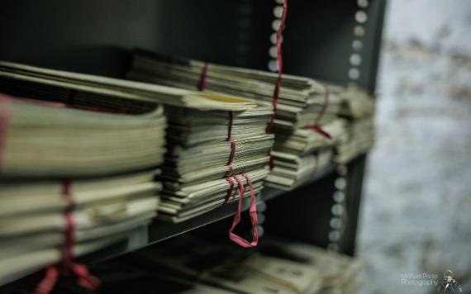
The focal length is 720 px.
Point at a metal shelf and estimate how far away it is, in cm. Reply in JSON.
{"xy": [183, 227], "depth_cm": 99.0}
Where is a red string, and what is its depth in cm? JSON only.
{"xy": [250, 212], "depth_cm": 111.0}
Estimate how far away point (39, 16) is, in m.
1.15
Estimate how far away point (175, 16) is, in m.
1.47
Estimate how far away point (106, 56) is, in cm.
130.7
